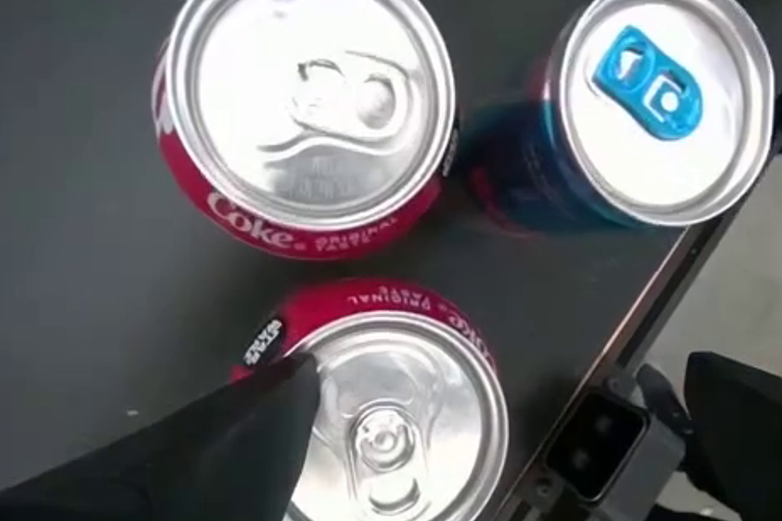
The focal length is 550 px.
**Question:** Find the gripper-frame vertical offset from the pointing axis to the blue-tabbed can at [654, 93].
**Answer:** 0.054 metres up.

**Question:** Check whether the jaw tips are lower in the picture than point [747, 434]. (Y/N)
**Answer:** N.

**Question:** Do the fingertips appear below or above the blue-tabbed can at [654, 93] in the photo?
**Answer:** Below.

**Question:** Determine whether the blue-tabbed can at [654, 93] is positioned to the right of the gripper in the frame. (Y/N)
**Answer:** Y.

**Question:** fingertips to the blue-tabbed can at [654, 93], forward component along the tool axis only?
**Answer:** 0.022 metres forward.

